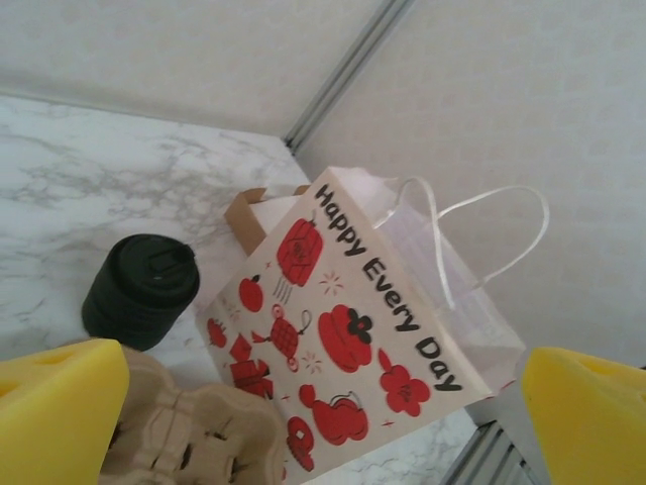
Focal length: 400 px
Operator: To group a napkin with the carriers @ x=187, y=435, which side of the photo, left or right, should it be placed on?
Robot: Left.
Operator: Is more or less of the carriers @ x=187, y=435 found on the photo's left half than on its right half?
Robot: More.
